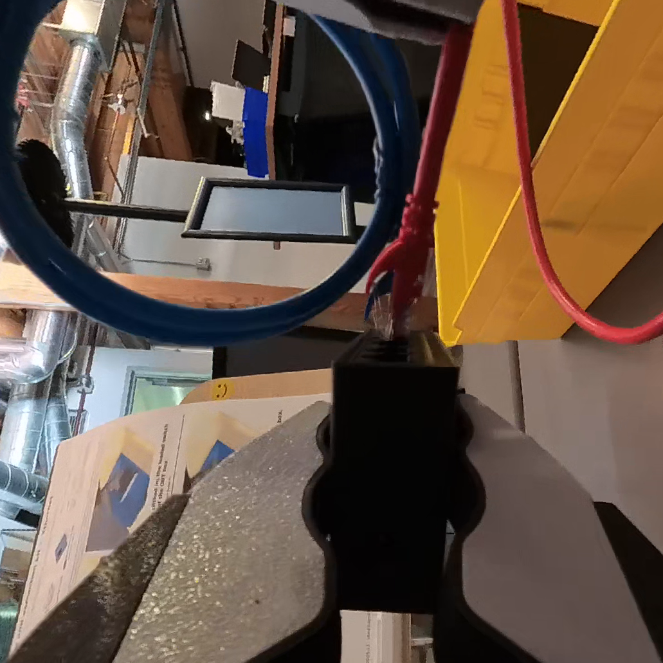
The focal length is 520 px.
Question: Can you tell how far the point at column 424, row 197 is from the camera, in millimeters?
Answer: 137 millimeters or so.

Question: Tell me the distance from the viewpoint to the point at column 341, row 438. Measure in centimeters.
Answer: About 9.7 centimeters from the camera.

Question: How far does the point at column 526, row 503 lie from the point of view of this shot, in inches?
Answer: 3.3 inches.

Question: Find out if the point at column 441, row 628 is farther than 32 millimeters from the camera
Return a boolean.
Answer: true

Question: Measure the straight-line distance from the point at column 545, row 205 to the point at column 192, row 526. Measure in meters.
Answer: 0.273 meters

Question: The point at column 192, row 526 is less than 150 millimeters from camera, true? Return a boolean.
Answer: true

